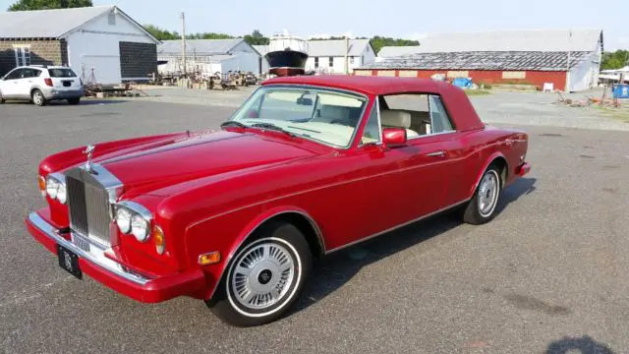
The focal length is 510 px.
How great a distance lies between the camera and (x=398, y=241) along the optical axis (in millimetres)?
5000

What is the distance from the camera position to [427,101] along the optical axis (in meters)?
4.97

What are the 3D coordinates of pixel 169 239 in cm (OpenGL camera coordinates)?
(-80, -34, -284)

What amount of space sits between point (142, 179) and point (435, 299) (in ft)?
7.32

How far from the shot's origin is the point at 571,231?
17.8 ft

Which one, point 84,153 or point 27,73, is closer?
point 84,153

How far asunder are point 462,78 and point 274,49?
23.9 meters

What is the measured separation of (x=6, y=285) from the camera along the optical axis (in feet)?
12.5

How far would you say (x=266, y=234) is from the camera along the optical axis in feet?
10.7

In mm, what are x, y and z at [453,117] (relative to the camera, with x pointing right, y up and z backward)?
(1388, 594, -5133)

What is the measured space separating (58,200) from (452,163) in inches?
131

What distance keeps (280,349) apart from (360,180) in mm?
1364

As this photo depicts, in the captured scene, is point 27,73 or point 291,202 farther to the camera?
point 27,73

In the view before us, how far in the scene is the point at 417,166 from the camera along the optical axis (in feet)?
14.3

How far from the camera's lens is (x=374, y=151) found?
13.3 ft

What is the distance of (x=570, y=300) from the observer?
12.5ft

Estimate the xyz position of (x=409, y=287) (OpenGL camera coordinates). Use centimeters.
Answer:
(73, -85, -397)

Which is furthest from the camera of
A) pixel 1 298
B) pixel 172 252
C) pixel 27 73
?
pixel 27 73

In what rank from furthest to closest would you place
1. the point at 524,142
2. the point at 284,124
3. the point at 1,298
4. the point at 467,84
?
the point at 467,84 → the point at 524,142 → the point at 284,124 → the point at 1,298

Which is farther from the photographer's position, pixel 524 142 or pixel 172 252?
pixel 524 142

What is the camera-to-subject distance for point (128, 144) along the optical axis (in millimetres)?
4312

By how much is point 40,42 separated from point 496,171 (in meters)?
31.8

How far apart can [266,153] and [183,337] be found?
4.52 ft
